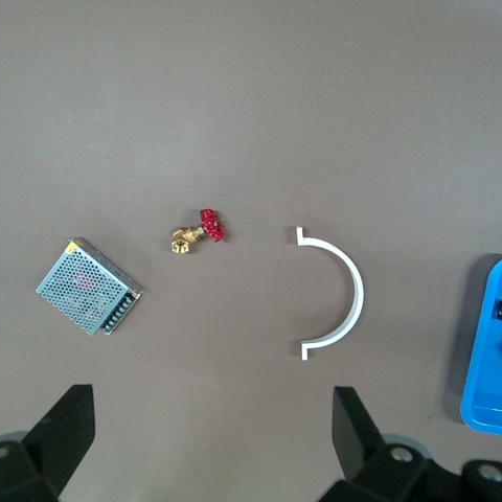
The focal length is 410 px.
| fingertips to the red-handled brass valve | left by 3 cm; up by 7 cm; forward by 41 cm |
